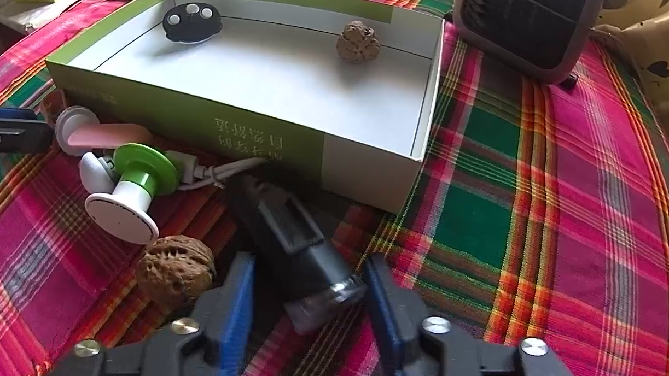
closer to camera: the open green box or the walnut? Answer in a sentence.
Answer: The nearer to the camera, of the open green box and the walnut, is the open green box.
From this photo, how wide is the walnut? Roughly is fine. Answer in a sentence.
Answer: The real-world width of the walnut is close to 0.03 metres.
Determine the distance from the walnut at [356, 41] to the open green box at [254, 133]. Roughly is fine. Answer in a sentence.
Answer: Going straight from the walnut to the open green box covers 0.10 metres.
